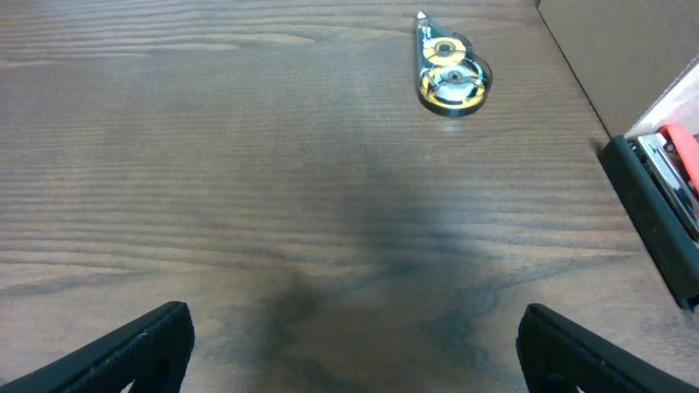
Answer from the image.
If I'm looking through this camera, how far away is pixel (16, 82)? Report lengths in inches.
The camera is 11.0 in from pixel (16, 82).
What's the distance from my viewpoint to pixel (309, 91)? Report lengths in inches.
Close to 9.7 in.
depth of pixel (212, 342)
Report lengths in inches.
That's 6.8 in.
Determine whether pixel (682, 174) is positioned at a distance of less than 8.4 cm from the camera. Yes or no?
No
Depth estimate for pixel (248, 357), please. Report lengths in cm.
It's roughly 16.8 cm from the lens.
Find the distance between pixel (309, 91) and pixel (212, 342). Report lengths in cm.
That's roughly 16.8 cm.
